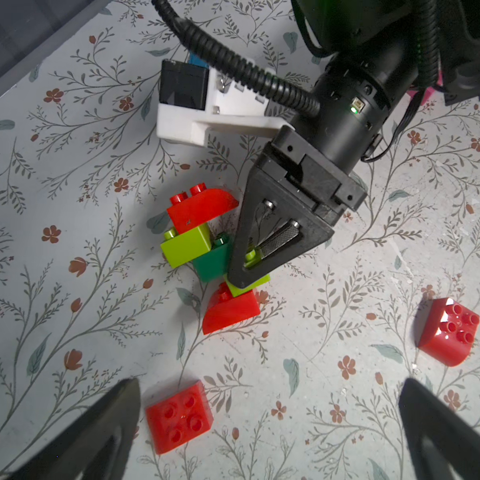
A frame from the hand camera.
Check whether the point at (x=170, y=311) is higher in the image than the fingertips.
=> yes
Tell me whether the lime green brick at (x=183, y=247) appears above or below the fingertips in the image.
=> above
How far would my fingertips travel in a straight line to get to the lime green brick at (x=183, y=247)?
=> roughly 12 centimeters
